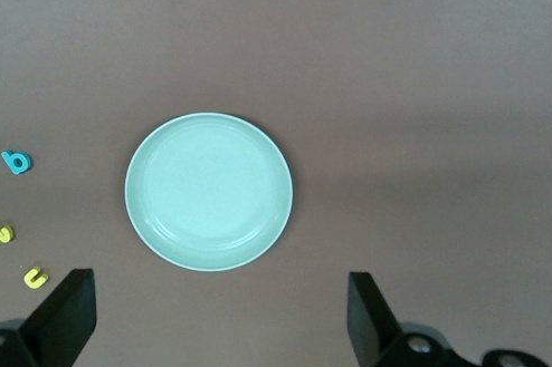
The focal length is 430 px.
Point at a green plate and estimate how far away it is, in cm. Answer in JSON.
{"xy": [210, 192], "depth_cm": 53.4}
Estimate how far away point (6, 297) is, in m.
0.57
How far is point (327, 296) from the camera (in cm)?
56.4
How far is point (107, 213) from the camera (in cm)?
54.3
